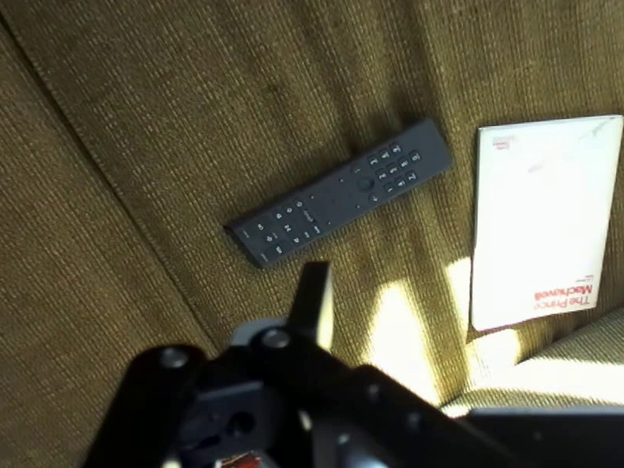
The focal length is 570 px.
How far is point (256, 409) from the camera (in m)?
0.114
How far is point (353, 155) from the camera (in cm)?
43.3
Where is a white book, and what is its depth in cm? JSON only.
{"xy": [545, 226], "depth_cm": 49.4}
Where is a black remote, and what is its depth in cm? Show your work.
Position in the image: (343, 194)
Opposite edges: (241, 250), (445, 140)
Span in the image = √((445 − 241)² + (250 − 140)²) = 232 px
Physical span ≈ 17.3 cm
Depth = focal length × physical span ÷ span in the image = 570 × 17.3 ÷ 232 = 42.5 cm
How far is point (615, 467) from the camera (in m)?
0.083
